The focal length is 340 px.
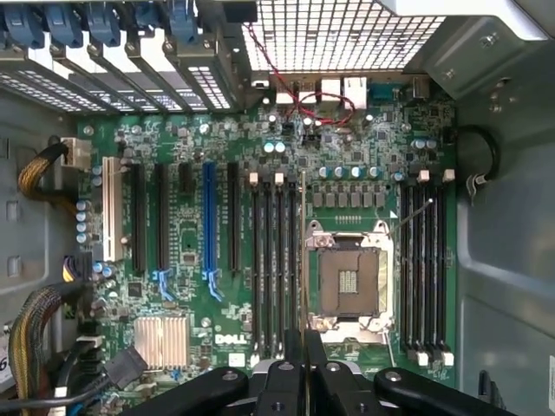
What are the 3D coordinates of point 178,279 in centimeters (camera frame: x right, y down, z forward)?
(-8.5, 5.8, 29.3)

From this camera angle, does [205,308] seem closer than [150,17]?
No

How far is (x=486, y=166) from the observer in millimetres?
248

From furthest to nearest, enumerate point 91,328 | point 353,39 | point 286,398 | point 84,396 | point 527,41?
point 91,328 → point 84,396 → point 353,39 → point 527,41 → point 286,398

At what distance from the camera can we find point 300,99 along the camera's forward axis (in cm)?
27.4

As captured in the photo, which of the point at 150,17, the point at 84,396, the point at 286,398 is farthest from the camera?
the point at 84,396

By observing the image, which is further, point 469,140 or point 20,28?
point 469,140

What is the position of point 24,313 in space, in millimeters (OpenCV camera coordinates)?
(-159, 64, 213)

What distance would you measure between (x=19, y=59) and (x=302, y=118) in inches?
7.61

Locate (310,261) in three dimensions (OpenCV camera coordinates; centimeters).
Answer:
(2.9, 4.2, 29.0)

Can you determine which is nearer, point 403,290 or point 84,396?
point 84,396

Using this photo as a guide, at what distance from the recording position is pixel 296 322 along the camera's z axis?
28.8 cm

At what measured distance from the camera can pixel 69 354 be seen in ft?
0.906

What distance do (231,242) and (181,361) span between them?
0.111m

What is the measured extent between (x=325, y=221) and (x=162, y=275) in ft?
0.468

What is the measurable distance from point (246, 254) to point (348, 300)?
94 millimetres

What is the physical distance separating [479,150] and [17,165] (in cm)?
33.5

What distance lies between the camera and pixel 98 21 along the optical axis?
0.166m

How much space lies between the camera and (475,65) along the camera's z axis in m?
0.194

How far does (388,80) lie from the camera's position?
0.267m

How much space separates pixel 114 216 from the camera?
0.920 ft

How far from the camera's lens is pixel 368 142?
0.947 ft
